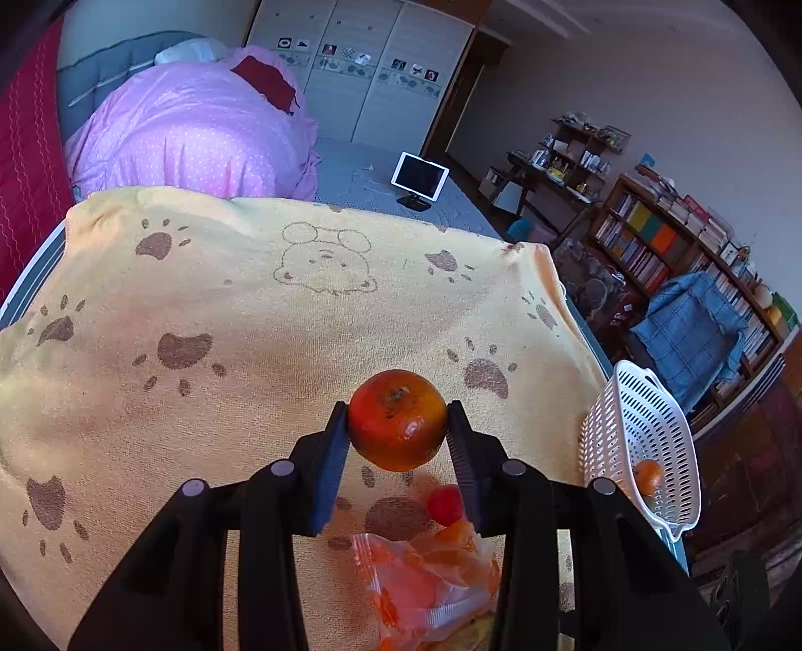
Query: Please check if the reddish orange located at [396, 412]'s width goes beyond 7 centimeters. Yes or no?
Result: No.
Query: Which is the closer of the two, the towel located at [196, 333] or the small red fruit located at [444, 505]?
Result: The small red fruit.
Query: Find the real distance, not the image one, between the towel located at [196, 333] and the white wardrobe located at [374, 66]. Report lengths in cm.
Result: ~366 centimeters.
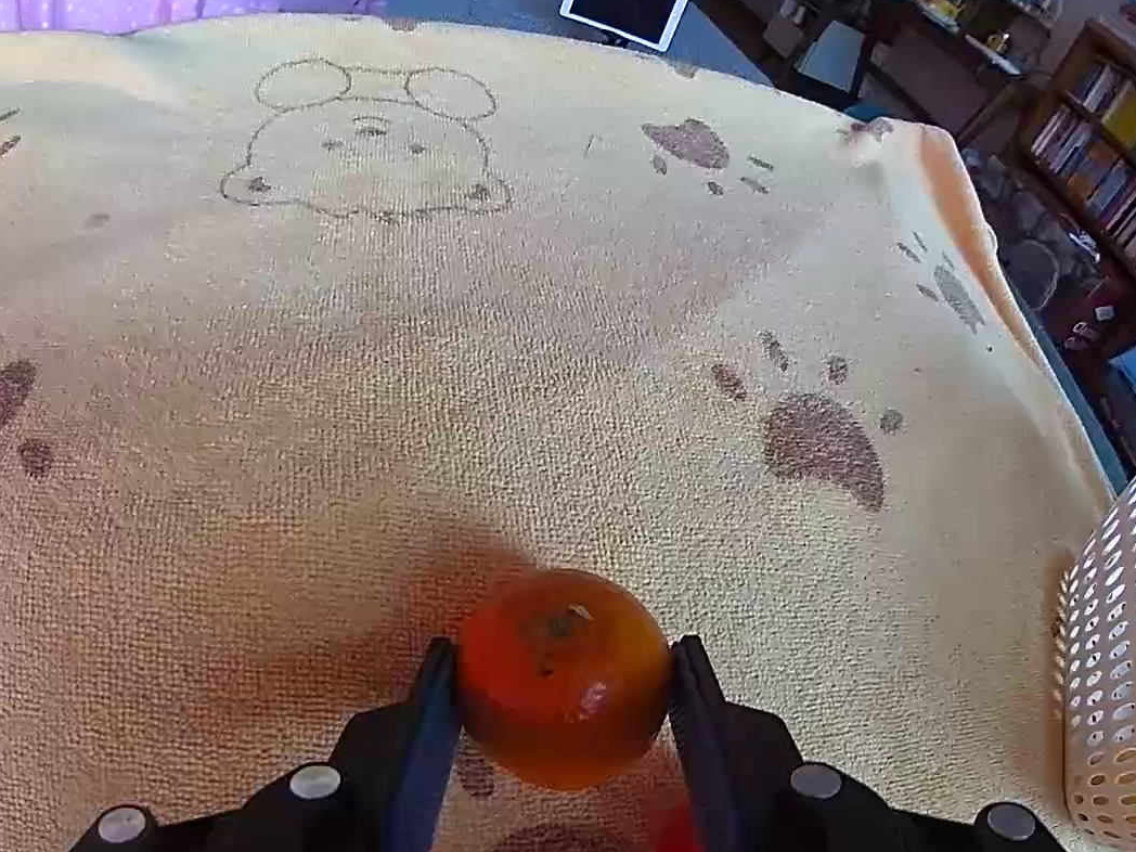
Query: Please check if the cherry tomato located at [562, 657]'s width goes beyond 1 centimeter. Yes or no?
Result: Yes.
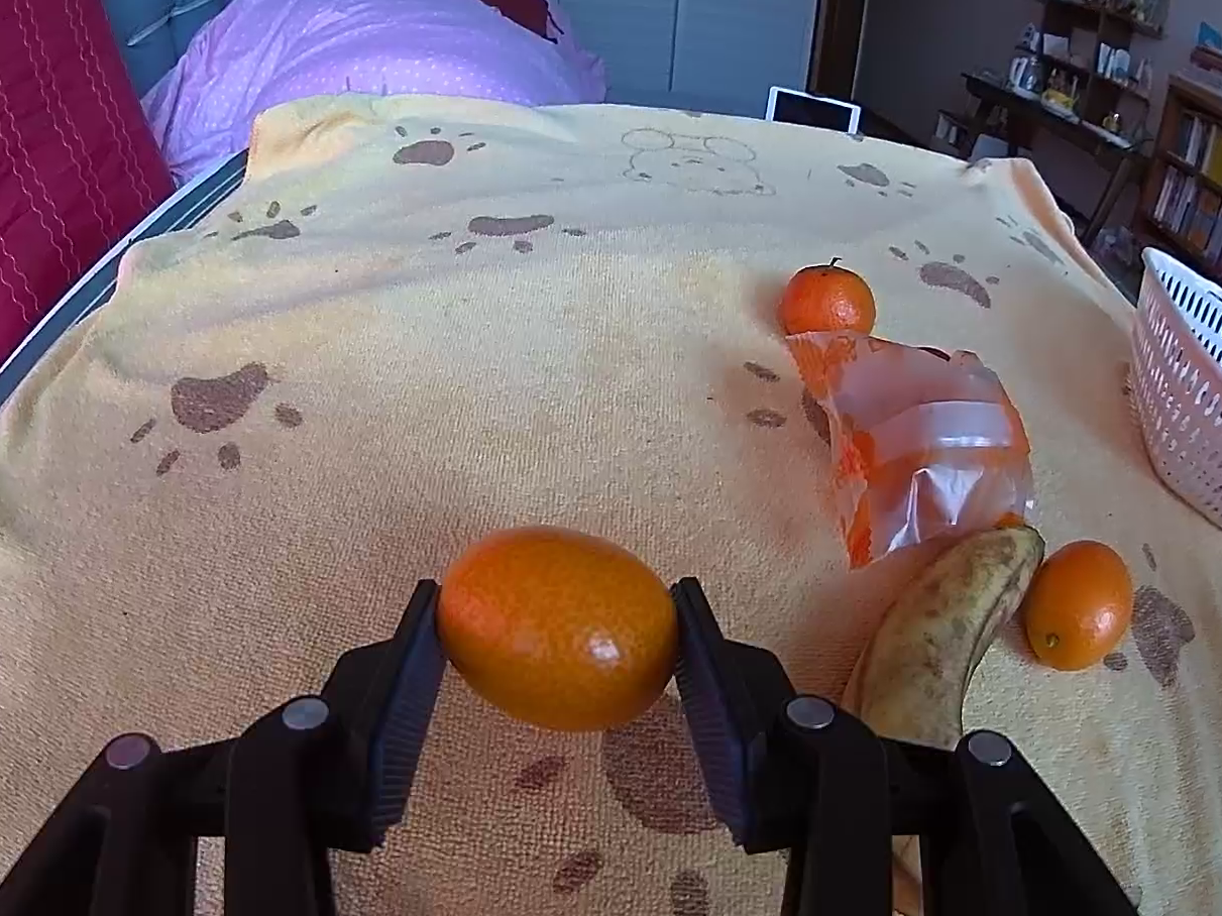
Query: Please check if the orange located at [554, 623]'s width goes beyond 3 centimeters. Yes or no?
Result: Yes.
